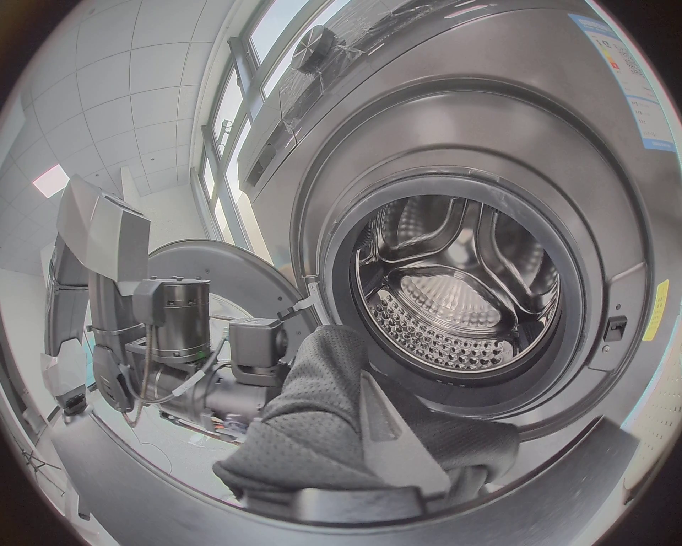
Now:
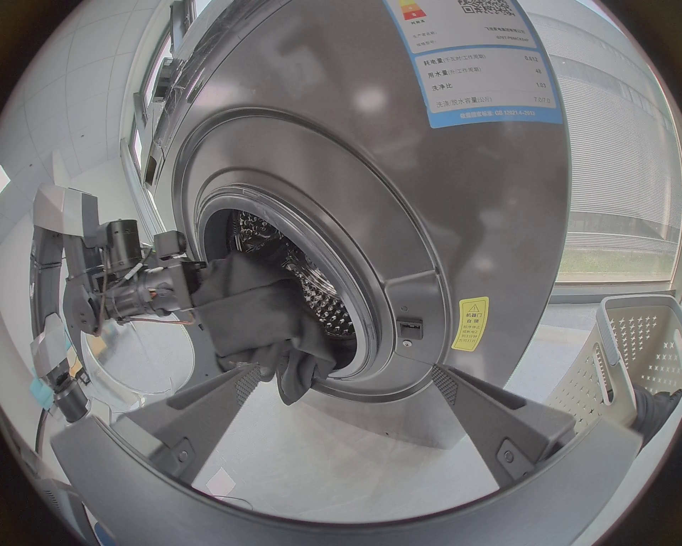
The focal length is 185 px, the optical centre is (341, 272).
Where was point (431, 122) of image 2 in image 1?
moved
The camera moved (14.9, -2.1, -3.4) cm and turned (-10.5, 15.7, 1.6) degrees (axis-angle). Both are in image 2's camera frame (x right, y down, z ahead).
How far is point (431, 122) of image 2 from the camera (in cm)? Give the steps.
Match in image 1: it moved, so can't triangulate
Depth by eye: about 6.4 cm
